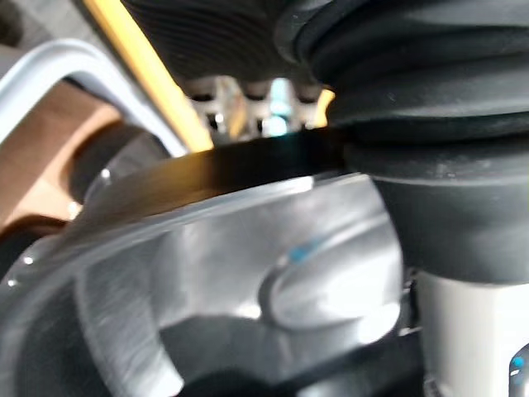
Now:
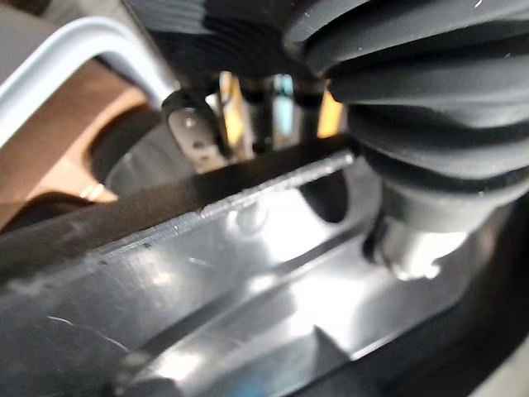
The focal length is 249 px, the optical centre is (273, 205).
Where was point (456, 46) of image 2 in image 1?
on the gripper
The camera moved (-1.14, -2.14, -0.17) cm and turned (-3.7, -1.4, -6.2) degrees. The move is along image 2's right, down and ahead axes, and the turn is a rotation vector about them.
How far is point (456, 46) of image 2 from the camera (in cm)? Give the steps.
Match in image 1: it moves with the camera, so can't triangulate
Depth ≈ 4.4 cm
